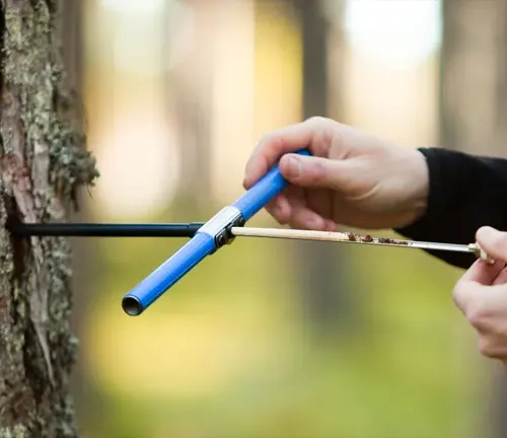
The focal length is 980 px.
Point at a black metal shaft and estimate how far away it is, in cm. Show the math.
Position in the image: (106, 230)
Opposite edges: (9, 230), (198, 228)
Apparent span = sqrt((198 - 9)^2 + (230 - 228)^2) = 189 px
True span: about 17.3 cm
Depth = focal length * true span / apparent span = 980 * 17.3 / 189 = 89.7 cm
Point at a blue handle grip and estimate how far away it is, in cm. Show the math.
Position in the image: (201, 243)
Opposite edges: (124, 310), (308, 152)
Apparent span = sqrt((308 - 124)^2 + (310 - 152)^2) = 243 px
True span: about 20.5 cm
Depth = focal length * true span / apparent span = 980 * 20.5 / 243 = 82.7 cm
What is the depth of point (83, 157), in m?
1.04
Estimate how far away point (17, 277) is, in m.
0.95
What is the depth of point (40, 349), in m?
0.98
